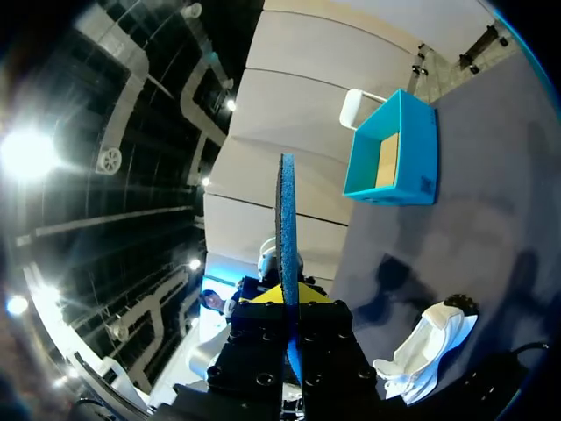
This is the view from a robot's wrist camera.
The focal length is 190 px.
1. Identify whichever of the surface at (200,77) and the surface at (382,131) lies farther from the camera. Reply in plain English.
I'd go with the surface at (200,77).
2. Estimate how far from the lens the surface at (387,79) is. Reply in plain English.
140cm from the camera.
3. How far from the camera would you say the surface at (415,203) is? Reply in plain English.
It's roughly 44cm from the lens.
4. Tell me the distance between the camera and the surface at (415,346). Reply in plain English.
I'd say 24cm.
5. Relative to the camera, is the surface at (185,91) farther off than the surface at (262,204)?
Yes.
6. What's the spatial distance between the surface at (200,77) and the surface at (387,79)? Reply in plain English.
That's roughly 441cm.
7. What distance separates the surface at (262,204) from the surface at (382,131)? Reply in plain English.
Estimated: 126cm.
